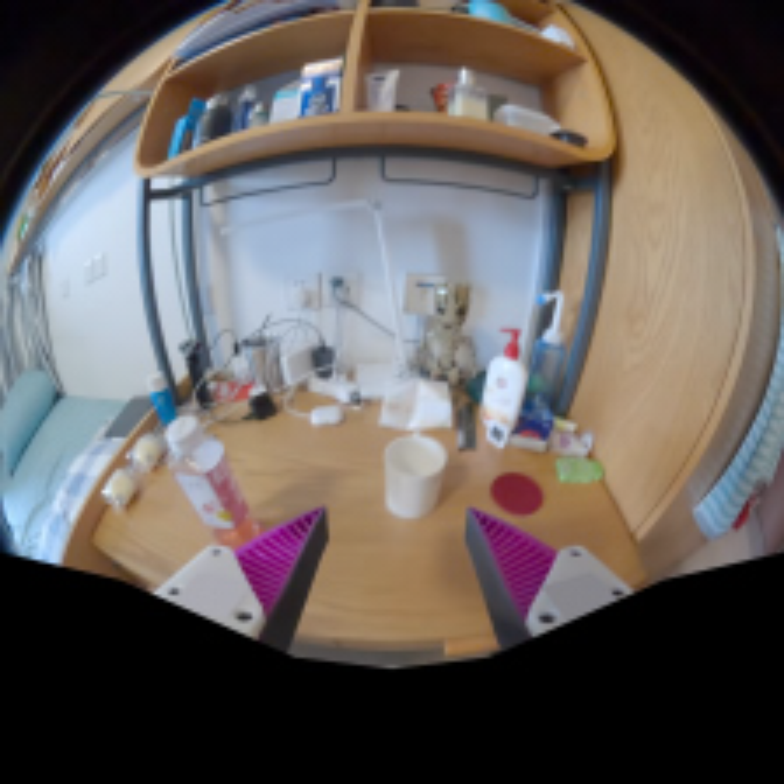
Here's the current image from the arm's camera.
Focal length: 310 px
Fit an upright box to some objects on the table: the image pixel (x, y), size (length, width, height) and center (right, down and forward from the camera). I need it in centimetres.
1. white cup: [414, 463]; [7.5, 7.5, 9.0]; [3.1, 11.6, 39.4] cm

